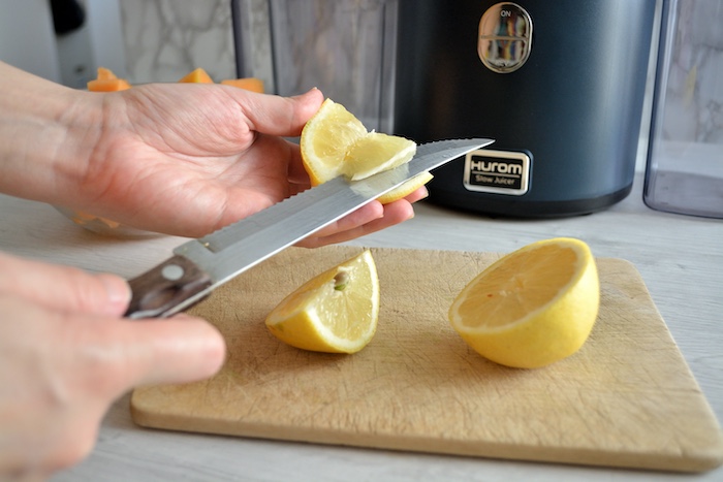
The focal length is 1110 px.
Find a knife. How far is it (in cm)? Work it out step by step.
Pixel: (271, 234)
Endpoints: (125, 315), (491, 141)
Size in pixels = √((491 - 125)² + (315 - 141)²) = 405 px
True size ≈ 20.0 cm
Depth = focal length · true size / size in pixels = 1110 · 20.0 / 405 = 54.8 cm
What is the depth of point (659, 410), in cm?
53.1
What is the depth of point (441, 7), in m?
0.72
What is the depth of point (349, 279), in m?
0.59
